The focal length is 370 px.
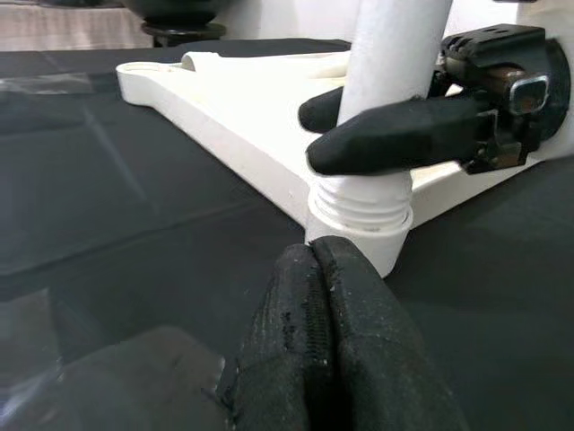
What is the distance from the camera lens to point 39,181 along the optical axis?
29.6 centimetres

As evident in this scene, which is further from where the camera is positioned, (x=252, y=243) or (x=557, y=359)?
(x=252, y=243)

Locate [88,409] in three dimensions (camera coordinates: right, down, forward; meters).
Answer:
(-0.079, 0.078, 0.152)

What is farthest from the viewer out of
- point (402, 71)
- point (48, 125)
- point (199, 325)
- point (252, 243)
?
point (48, 125)

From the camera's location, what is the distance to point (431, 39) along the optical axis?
147 millimetres

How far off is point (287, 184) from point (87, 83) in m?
0.410

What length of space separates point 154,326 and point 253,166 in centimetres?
14.3

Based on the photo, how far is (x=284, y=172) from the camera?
0.255 metres

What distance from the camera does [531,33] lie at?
0.145 metres

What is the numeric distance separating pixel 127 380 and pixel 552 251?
28.6 centimetres

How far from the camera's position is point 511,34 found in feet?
0.491

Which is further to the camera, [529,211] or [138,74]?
[138,74]

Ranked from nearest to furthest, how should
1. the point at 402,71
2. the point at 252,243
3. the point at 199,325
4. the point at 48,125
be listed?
1. the point at 402,71
2. the point at 199,325
3. the point at 252,243
4. the point at 48,125

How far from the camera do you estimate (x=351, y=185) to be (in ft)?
0.574

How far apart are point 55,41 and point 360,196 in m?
1.292

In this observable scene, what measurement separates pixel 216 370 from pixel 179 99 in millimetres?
274

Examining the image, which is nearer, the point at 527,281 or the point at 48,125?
the point at 527,281

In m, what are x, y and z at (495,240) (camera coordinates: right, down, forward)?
(0.156, 0.016, 0.272)

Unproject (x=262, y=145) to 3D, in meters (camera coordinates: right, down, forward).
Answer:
(-0.016, -0.054, 0.273)

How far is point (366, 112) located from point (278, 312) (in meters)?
0.110

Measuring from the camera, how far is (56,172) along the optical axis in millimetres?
309

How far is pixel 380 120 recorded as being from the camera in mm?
147

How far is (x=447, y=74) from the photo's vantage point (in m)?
0.183
